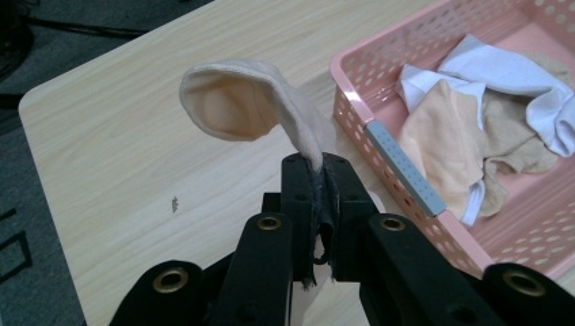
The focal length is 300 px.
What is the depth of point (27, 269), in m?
0.911
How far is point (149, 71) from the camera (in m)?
0.348
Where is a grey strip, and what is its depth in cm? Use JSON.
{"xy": [404, 169], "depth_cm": 20.7}
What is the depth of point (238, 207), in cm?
28.7
